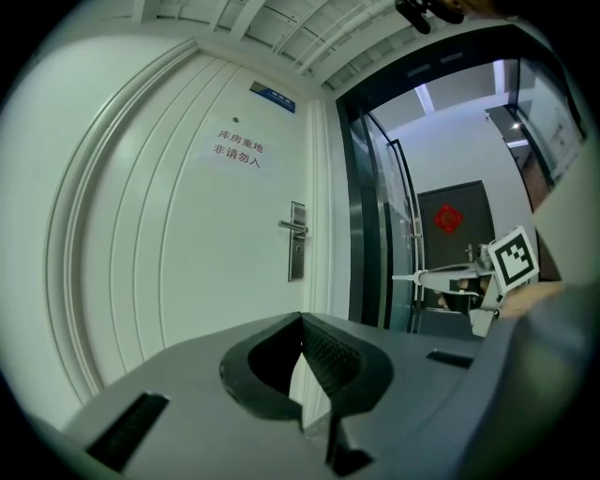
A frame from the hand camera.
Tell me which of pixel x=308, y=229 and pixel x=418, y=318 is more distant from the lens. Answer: I think pixel x=418, y=318.
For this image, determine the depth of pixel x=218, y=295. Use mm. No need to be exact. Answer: About 387 mm from the camera.
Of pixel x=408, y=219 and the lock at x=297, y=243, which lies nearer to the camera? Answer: The lock at x=297, y=243 is nearer.
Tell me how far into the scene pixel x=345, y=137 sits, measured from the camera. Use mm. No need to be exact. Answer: Maybe 942 mm.
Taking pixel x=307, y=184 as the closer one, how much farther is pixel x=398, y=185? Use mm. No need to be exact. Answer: Around 446 mm deeper.
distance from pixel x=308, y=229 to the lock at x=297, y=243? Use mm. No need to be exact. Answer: Just about 92 mm.
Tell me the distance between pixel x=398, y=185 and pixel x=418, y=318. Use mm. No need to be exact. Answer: 1336 mm or so.
